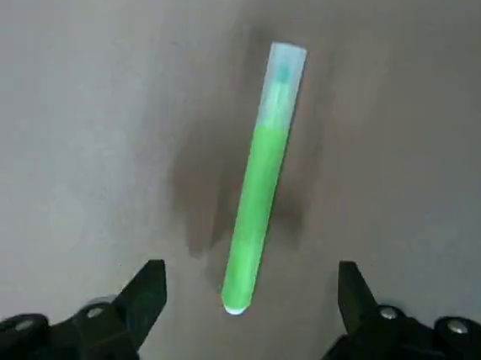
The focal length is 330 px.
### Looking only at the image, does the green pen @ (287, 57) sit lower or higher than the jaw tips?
Higher.

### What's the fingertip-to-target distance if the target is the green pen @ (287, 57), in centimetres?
Roughly 9.8 centimetres.

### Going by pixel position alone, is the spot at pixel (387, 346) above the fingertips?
No.

